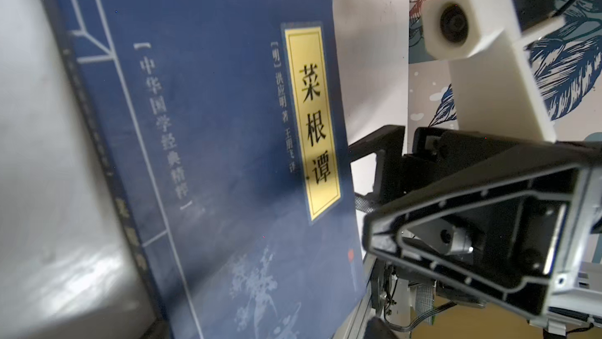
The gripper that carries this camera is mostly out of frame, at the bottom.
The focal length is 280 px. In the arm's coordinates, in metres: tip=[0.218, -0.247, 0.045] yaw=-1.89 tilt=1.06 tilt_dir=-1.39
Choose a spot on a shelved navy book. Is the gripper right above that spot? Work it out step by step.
Shelved navy book: at (203, 65)
Spot straight below the gripper: (209, 311)
Gap right in the image ≈ -0.007 m
Gap up in the image ≈ 0.084 m
Image right, in the arm's axes = (cos(yaw), sin(yaw)) = (cos(-1.89), sin(-1.89)) = (-0.314, -0.949)
Image up, in the arm's axes = (-sin(yaw), cos(yaw)) = (0.949, -0.314)
Move = gap right × image right + gap up × image up = -0.007 × (-0.314, -0.949) + 0.084 × (0.949, -0.314) = (0.082, -0.020) m
New position = tip + move = (0.218, -0.247) + (0.082, -0.020) = (0.300, -0.267) m
Distance to move = √(0.082² + (-0.020)²) = 0.084 m
Lined up (within 0.02 m)? 0.084 ≥ 0.02, so no
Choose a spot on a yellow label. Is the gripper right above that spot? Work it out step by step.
Yellow label: at (302, 39)
Spot straight below the gripper: (209, 311)
Gap right in the image ≈ 0.049 m
Gap up in the image ≈ 0.109 m
Image right, in the arm's axes = (cos(yaw), sin(yaw)) = (cos(-1.89), sin(-1.89)) = (-0.314, -0.949)
Image up, in the arm's axes = (-sin(yaw), cos(yaw)) = (0.949, -0.314)
Move = gap right × image right + gap up × image up = 0.049 × (-0.314, -0.949) + 0.109 × (0.949, -0.314) = (0.088, -0.081) m
New position = tip + move = (0.218, -0.247) + (0.088, -0.081) = (0.306, -0.328) m
Distance to move = √(0.088² + (-0.081)²) = 0.120 m
Lined up (within 0.02 m)? 0.120 ≥ 0.02, so no
